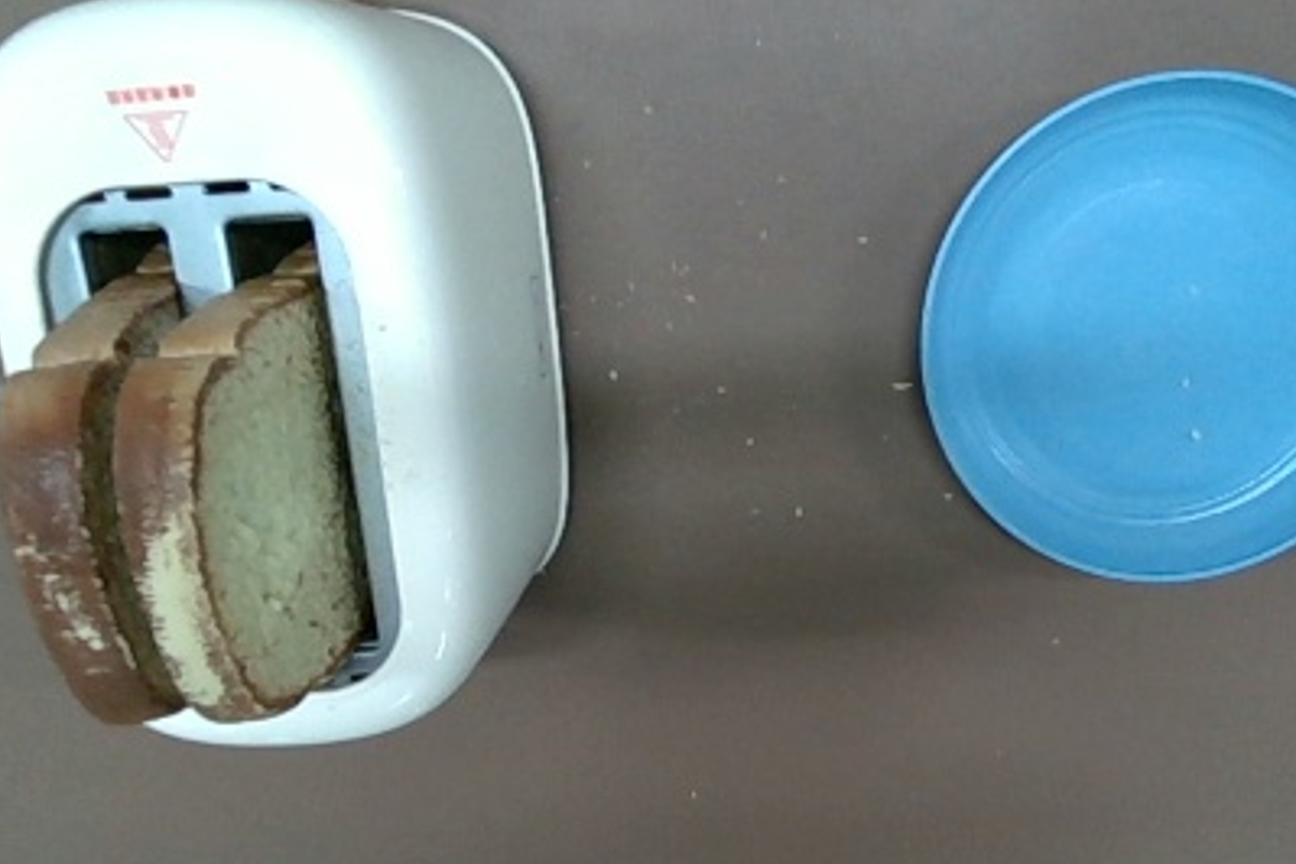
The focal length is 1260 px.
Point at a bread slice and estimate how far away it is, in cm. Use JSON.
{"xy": [228, 469], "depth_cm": 30.3}
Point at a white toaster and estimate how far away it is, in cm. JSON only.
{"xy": [216, 121], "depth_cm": 33.3}
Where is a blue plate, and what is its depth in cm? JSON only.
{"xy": [1183, 297], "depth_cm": 49.7}
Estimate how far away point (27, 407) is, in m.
0.29
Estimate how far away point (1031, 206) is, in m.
0.49
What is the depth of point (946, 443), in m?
0.49
